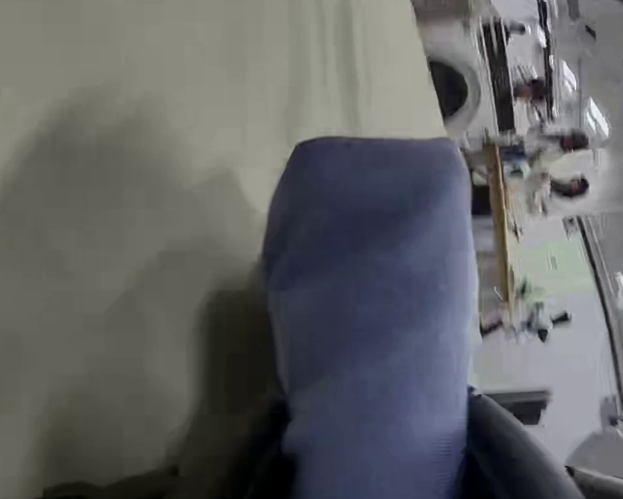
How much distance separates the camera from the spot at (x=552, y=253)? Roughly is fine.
501 centimeters
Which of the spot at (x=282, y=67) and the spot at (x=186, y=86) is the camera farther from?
The spot at (x=282, y=67)
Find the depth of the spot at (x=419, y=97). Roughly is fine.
65 centimeters
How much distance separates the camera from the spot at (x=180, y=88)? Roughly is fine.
14 centimeters
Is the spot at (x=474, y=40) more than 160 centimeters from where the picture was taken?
No
